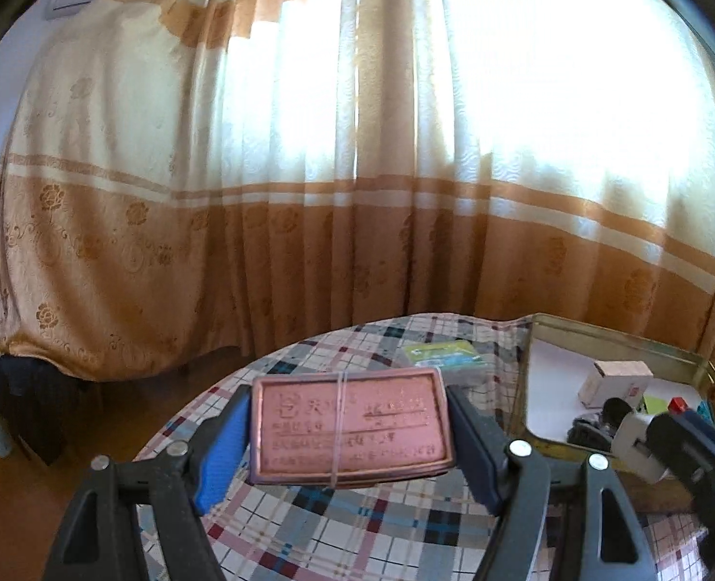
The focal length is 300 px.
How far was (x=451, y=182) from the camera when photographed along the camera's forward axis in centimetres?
54.4

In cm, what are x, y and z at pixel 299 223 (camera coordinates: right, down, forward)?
(-16.4, -19.4, 82.0)

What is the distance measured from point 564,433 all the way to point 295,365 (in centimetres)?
25.3

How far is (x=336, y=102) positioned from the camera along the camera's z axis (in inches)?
23.14

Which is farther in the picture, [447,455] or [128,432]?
[128,432]

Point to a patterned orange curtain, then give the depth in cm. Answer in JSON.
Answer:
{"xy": [309, 200], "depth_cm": 75.1}

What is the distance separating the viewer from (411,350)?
0.273m

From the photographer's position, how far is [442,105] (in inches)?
19.49

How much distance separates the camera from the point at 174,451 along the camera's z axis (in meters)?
0.064

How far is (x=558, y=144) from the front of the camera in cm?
40.1

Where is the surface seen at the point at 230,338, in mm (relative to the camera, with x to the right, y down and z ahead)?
(-563, 206, 1214)

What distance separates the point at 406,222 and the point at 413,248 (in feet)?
0.194

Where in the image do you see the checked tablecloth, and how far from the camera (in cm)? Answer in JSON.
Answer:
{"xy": [357, 537], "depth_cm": 12.3}

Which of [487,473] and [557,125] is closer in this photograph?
[487,473]

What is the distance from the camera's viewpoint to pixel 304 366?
27.3 centimetres

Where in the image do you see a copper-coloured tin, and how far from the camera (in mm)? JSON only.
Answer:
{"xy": [350, 429], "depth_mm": 91}

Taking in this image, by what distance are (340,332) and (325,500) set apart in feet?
0.672

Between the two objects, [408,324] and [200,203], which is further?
[200,203]

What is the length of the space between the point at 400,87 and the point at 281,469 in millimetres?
637

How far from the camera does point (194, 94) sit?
820 mm
